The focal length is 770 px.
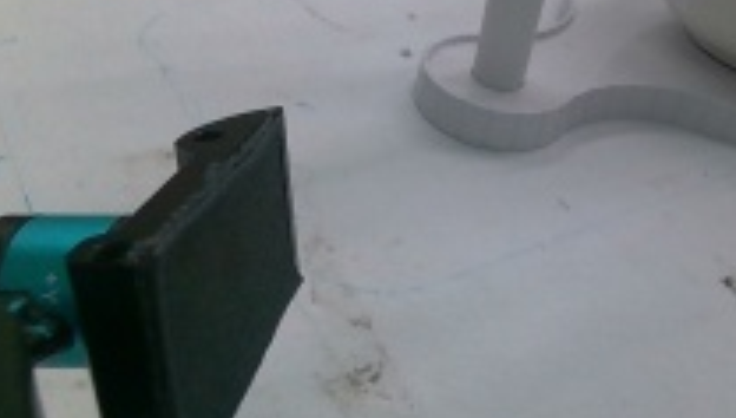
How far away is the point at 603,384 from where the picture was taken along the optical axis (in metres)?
0.191

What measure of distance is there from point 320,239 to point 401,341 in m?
0.042

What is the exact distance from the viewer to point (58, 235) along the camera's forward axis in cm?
8.3

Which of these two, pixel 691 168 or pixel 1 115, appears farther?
pixel 691 168

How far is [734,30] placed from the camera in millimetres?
280

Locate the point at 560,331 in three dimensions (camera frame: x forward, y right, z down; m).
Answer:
(0.203, 0.052, 0.033)

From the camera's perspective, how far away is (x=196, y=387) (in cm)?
7.9

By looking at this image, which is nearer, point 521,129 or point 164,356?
point 164,356

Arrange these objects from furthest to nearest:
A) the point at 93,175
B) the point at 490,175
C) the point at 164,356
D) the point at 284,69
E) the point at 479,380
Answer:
1. the point at 284,69
2. the point at 490,175
3. the point at 93,175
4. the point at 479,380
5. the point at 164,356

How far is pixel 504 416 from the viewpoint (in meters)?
0.181

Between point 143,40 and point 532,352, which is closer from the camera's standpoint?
point 532,352

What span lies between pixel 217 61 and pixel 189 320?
0.227 metres

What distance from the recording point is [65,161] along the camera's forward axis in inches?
9.39

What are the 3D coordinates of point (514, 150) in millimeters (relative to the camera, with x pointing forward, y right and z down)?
(268, 53, -21)

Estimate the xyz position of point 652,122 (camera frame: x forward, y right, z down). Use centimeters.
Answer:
(29.6, 11.5, -3.5)

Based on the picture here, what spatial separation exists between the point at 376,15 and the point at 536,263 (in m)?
0.161

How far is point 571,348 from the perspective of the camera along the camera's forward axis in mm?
199

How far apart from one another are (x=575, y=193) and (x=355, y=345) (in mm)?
100

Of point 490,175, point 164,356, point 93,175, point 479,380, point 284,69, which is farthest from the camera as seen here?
point 284,69

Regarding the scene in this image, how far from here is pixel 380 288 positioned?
8.25 inches

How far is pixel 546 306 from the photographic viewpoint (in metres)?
0.210
